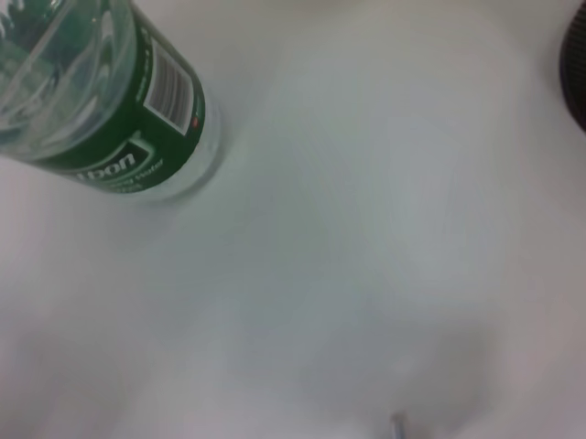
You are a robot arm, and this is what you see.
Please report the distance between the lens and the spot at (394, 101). 21.7 centimetres
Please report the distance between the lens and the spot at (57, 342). 22.6 centimetres
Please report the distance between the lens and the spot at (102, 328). 22.4 centimetres
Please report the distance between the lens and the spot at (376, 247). 21.0 centimetres
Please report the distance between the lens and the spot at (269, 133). 22.4 centimetres
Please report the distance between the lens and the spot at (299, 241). 21.5 centimetres
